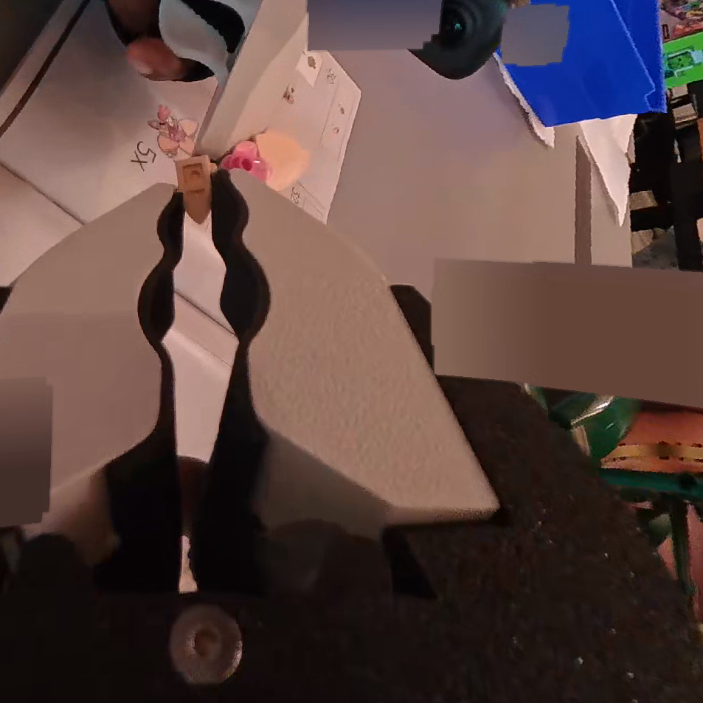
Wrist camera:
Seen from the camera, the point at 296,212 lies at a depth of 11.0 centimetres.
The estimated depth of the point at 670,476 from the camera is 28.4 centimetres.
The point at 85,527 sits 6.7 centimetres from the camera.
